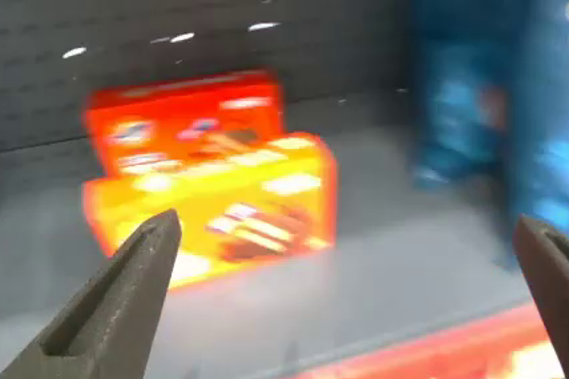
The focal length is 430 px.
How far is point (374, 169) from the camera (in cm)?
48.9
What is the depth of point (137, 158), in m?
0.430
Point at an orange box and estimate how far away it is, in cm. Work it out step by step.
Position in the image: (165, 126)
Edges: (91, 136), (280, 110)
Apparent span = sqrt((280 - 91)**2 + (136 - 110)**2) = 191 px
Physical span ~ 18.4 cm
Distance from the camera = focal length * physical span / apparent span = 430 * 18.4 / 191 = 41.4 cm
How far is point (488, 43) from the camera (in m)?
0.380
